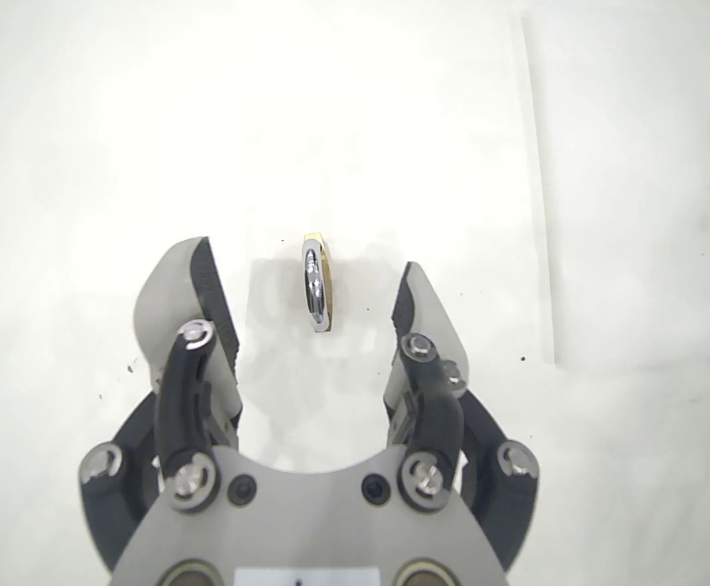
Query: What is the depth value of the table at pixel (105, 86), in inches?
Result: Approximately 5.9 in
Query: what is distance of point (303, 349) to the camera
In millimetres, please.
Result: Approximately 175 mm
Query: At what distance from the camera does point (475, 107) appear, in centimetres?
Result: Approximately 16.8 cm
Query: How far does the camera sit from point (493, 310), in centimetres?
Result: Approximately 18.1 cm
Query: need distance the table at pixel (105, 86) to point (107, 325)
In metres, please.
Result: Approximately 0.136 m
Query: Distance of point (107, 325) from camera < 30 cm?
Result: Yes
